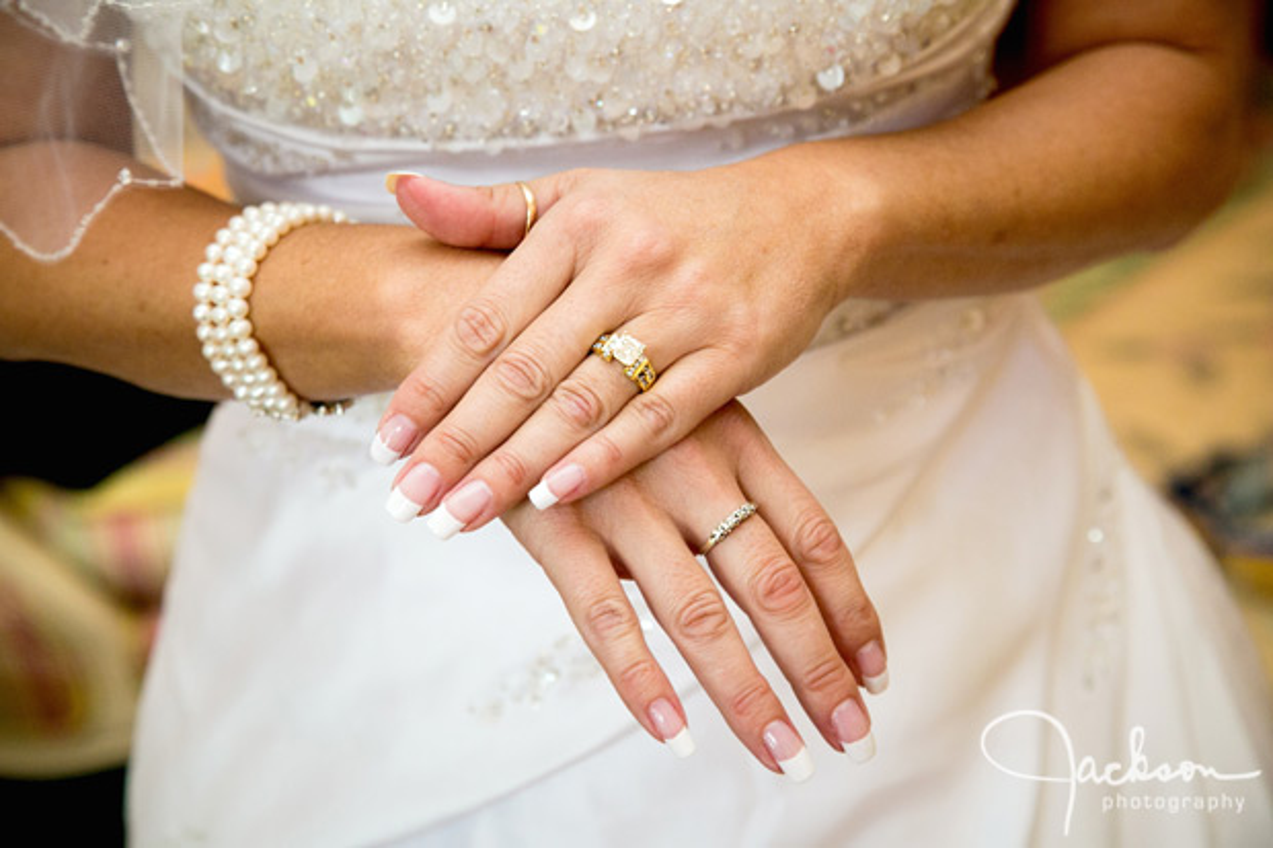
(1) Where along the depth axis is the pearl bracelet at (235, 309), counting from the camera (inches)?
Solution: ~21.0 in
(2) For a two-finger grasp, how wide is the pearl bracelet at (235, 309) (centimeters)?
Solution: ~6.8 cm
